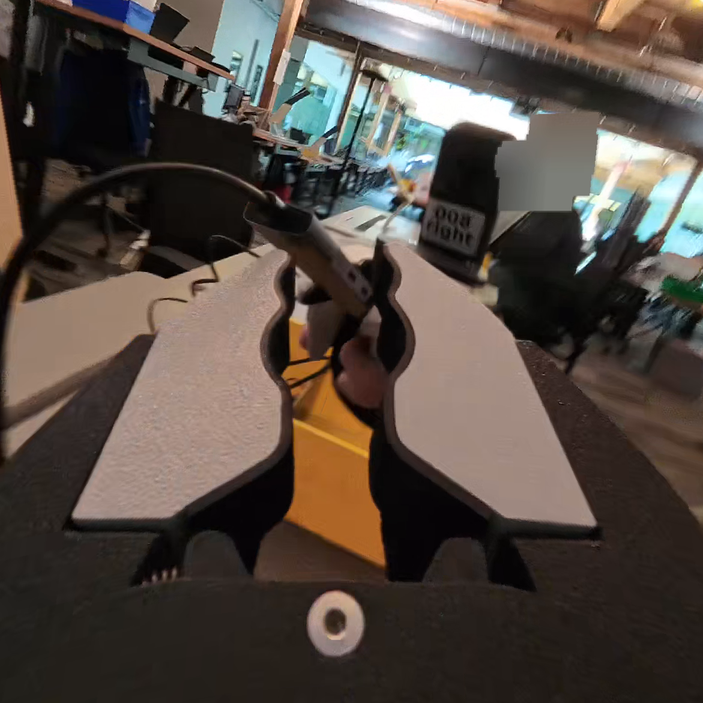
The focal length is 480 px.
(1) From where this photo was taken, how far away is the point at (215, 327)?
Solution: Estimated at 9.5 cm.
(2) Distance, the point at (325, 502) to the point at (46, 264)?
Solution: It comes to 251.1 cm.
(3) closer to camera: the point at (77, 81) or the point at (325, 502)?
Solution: The point at (325, 502) is closer.
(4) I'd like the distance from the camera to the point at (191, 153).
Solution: 140.7 cm.
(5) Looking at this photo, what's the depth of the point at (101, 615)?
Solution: It's about 5.3 cm away.
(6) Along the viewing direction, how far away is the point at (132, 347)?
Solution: 9.0 cm, roughly.
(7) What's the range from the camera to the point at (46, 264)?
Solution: The depth is 235.1 cm.
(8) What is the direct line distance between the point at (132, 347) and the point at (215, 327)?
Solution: I'd say 1.5 cm.
